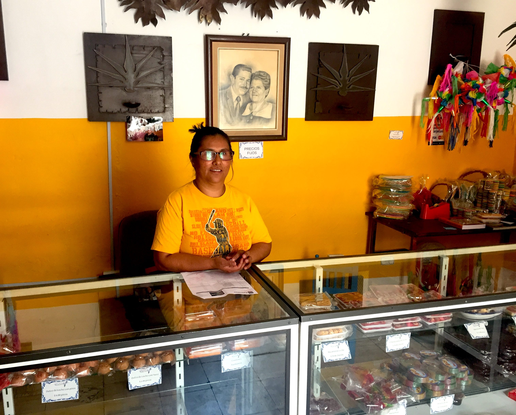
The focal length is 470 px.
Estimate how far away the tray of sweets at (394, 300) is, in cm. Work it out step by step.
Edge pixels: (378, 301), (408, 298)
True size ≈ 10.1 cm
Size in pixels = √((408 - 378)² + (301 - 298)²) = 30 px
Depth = focal length × true size / size in pixels = 470 × 10.1 / 30 = 158.2 cm
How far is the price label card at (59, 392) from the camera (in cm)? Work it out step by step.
Edge pixels: (41, 392), (78, 388)
True size ≈ 10.6 cm
Size in pixels = √((78 - 41)² + (392 - 388)²) = 37 px
Depth = focal length × true size / size in pixels = 470 × 10.6 / 37 = 134.6 cm
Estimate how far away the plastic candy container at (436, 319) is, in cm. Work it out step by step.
Edge pixels: (421, 319), (452, 315)
True size ≈ 12.0 cm
Size in pixels = √((452 - 421)² + (319 - 315)²) = 31 px
Depth = focal length × true size / size in pixels = 470 × 12.0 / 31 = 181.9 cm
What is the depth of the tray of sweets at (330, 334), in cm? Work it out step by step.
Edge pixels: (312, 336), (352, 331)
True size ≈ 13.6 cm
Size in pixels = √((352 - 312)² + (336 - 331)²) = 40 px
Depth = focal length × true size / size in pixels = 470 × 13.6 / 40 = 159.8 cm
